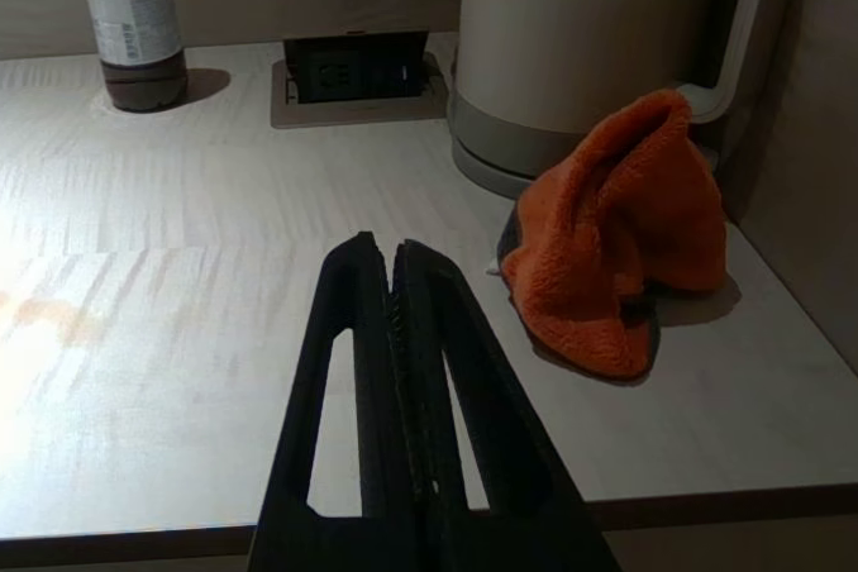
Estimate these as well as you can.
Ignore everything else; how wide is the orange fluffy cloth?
About 107 millimetres.

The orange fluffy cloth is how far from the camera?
About 376 millimetres.

